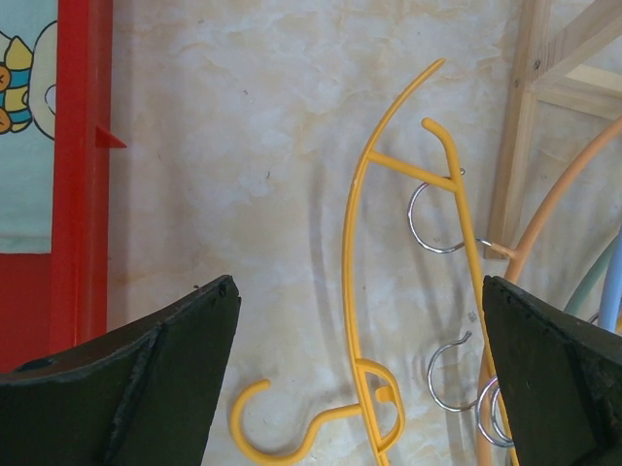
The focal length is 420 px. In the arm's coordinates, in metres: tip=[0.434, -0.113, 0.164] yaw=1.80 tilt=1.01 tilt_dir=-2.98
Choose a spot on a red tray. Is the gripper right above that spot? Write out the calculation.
Red tray: pixel (21, 300)
Spot straight below the gripper: (335, 289)
Gap right in the picture ≈ -0.196 m
Gap up in the picture ≈ -0.008 m
Picture right, in the arm's axes = (cos(yaw), sin(yaw)) = (cos(1.80), sin(1.80)) = (-0.227, 0.974)
Picture up, in the arm's axes = (-sin(yaw), cos(yaw)) = (-0.974, -0.227)
Move = gap right × picture right + gap up × picture up = -0.196 × (-0.227, 0.974) + (-0.008) × (-0.974, -0.227) = (0.052, -0.189) m
Target = tip + move = (0.434, -0.113) + (0.052, -0.189) = (0.486, -0.302) m
Length of the move = √(0.052² + (-0.189)²) = 0.196 m
Lined up (within 0.02 m)? 0.196 ≥ 0.02, so no
